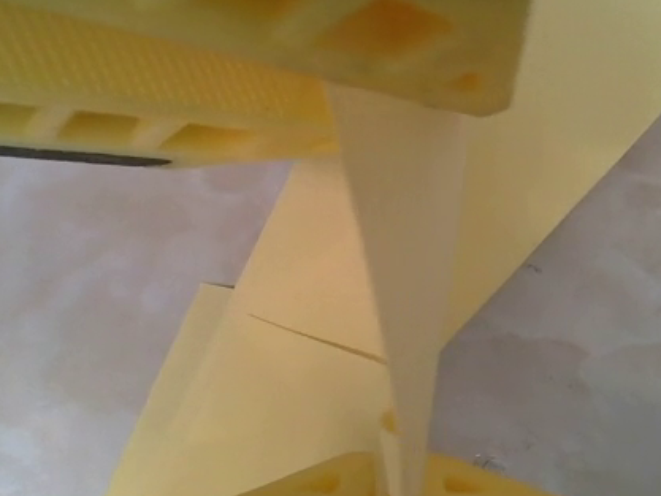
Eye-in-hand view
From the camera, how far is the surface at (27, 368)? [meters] 0.126 meters
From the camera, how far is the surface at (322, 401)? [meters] 0.120 meters
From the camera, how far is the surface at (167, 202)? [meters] 0.134 meters
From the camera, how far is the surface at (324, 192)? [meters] 0.130 meters
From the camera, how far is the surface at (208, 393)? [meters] 0.123 meters
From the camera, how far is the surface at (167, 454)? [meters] 0.120 meters
